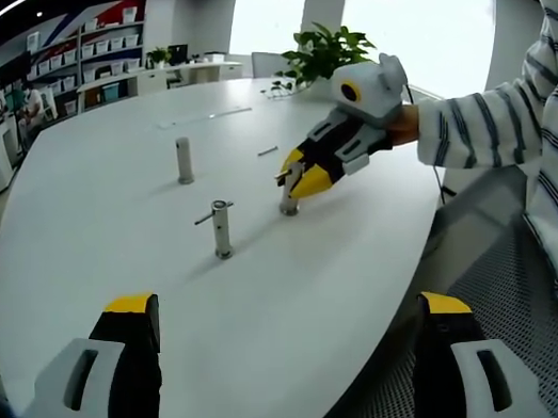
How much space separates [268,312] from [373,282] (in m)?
0.11

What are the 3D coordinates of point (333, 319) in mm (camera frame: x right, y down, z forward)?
(47, 98, 179)

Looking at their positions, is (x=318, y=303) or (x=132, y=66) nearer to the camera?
(x=318, y=303)

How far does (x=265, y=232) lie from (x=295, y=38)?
3.109ft

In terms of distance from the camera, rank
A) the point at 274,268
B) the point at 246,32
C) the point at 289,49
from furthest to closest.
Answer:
1. the point at 246,32
2. the point at 289,49
3. the point at 274,268

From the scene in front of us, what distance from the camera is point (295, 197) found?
0.827ft

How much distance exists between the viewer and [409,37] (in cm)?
156.9

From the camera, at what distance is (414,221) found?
29.6 centimetres

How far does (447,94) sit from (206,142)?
244.3 cm

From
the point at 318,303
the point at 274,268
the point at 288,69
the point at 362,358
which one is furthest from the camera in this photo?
the point at 288,69

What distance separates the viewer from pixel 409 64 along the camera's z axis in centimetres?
173.8

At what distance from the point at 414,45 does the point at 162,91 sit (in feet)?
7.87

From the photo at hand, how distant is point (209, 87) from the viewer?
3.016 ft

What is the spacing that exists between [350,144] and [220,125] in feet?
1.22

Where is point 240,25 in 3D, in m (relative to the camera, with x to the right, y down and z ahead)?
(-0.728, -3.337, 3.063)

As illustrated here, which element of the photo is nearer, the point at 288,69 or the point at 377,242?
the point at 377,242

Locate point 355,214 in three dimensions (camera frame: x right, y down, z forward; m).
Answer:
(0.104, 0.009, 0.294)

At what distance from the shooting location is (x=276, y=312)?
180mm

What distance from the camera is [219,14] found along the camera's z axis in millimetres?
3233

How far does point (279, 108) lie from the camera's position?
2.238 ft

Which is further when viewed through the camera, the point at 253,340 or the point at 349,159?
the point at 349,159

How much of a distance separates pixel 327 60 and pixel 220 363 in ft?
3.23

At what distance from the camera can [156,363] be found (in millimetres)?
63
